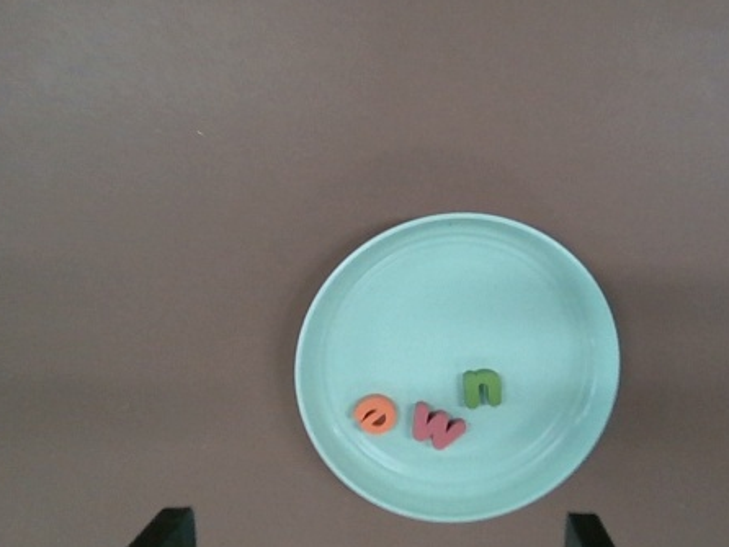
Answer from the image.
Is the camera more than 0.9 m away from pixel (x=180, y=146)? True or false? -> false
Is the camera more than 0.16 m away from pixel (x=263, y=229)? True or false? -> true
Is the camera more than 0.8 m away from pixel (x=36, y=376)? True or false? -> false
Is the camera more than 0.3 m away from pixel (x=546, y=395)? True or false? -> true
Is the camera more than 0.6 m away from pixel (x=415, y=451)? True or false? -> false
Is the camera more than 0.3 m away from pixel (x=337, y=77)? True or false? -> true
